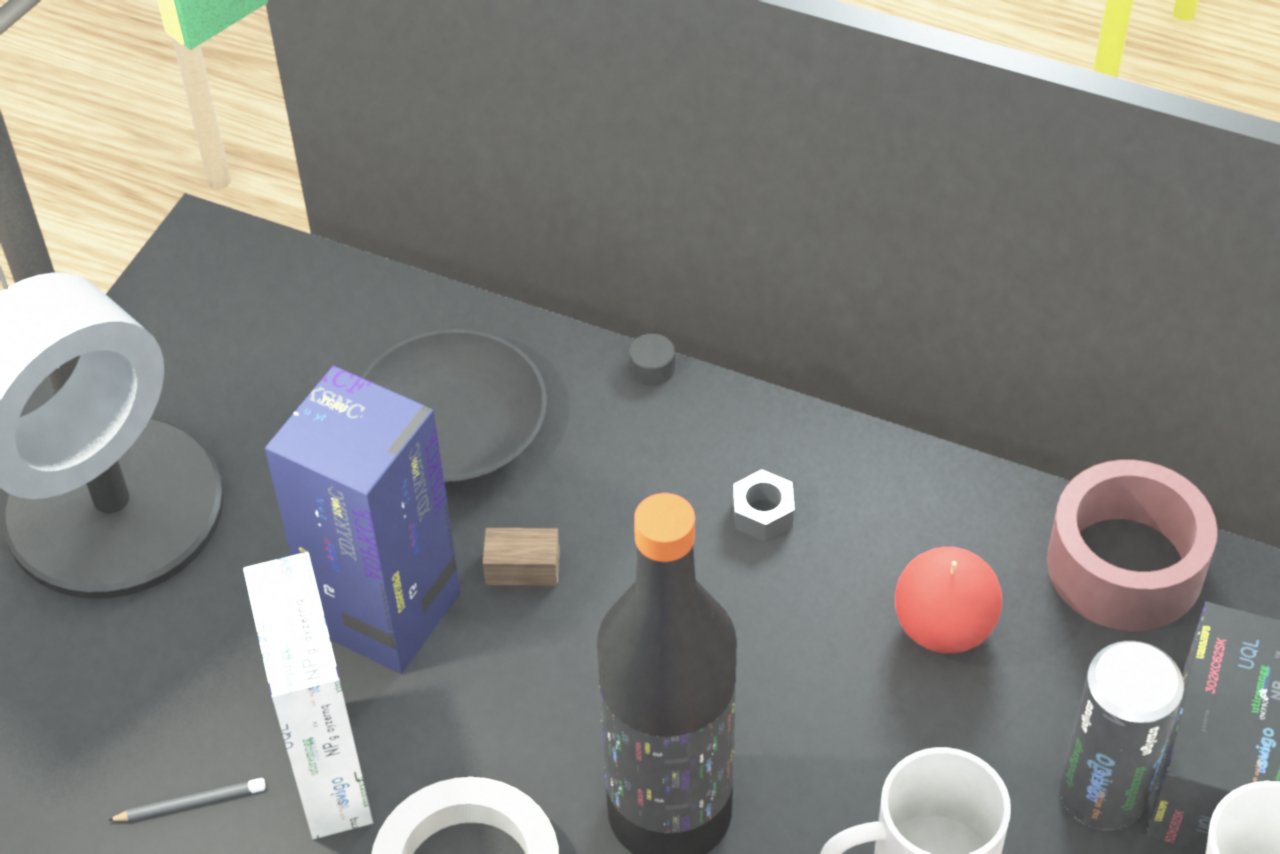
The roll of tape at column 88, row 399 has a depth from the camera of 1.22 m.
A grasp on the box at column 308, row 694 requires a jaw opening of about 0.04 m.
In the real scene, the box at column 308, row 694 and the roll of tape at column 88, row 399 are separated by 0.20 m, point to point.
